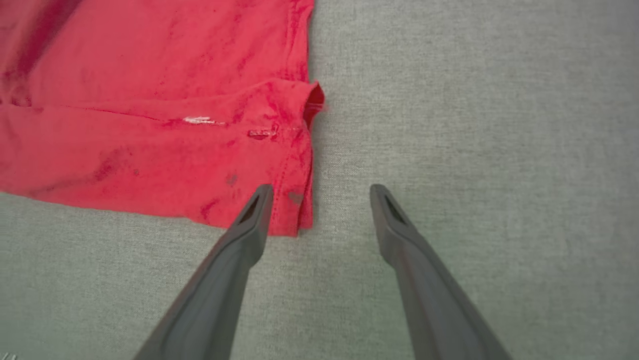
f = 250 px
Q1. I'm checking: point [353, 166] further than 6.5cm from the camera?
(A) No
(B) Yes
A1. B

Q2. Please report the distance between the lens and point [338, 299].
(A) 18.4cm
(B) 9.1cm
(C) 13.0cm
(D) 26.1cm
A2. C

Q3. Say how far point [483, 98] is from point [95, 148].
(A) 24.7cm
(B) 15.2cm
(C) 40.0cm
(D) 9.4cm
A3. A

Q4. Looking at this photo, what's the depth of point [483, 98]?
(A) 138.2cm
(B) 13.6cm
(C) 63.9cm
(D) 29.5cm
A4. B

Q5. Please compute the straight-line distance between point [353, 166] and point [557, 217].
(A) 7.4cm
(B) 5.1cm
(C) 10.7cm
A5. C

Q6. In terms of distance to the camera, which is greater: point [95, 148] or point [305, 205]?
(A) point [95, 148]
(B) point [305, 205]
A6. A

